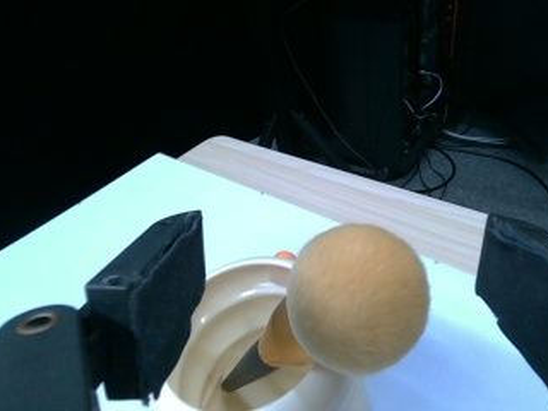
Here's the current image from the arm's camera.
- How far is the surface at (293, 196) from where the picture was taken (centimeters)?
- 43.7 centimeters.
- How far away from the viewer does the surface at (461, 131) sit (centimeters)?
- 158.3 centimeters.
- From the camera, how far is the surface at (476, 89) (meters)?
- 1.415 meters.
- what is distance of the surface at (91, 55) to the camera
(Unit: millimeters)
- 730 millimeters.
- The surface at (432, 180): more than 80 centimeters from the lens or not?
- Yes.
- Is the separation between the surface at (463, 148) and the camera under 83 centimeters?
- No.
